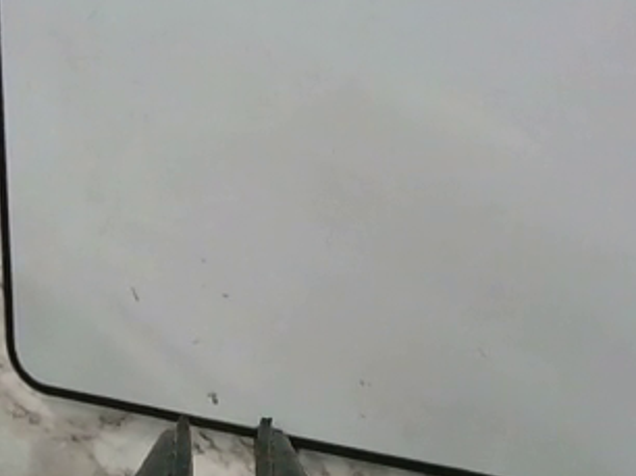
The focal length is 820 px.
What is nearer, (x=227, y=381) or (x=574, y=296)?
(x=574, y=296)

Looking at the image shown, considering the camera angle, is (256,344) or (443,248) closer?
(443,248)

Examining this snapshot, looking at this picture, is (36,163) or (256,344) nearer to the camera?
(256,344)

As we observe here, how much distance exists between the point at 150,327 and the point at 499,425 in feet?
0.554

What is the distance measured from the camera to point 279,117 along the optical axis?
354 mm

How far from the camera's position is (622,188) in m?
0.314

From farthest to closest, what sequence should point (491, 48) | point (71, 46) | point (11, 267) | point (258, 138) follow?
point (11, 267), point (71, 46), point (258, 138), point (491, 48)

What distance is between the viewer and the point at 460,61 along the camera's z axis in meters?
0.327

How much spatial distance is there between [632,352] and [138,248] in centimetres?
22.1

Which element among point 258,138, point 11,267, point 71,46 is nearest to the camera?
point 258,138

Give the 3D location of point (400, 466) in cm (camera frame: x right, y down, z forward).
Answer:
(3.7, 10.2, 35.9)

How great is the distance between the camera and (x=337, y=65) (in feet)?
1.123

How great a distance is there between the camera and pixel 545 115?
319 mm

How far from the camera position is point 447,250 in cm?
33.8

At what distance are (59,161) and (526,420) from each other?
246mm

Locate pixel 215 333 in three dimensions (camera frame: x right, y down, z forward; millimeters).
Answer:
(-48, 45, 380)

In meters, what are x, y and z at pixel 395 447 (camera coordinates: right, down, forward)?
(0.035, 0.093, 0.358)

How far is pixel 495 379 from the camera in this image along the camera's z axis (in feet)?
1.114

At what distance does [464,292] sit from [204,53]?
15.0cm

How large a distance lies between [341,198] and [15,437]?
0.233 meters

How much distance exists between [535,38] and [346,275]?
0.118m

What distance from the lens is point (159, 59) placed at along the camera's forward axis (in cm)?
36.8

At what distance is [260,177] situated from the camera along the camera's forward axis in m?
0.361
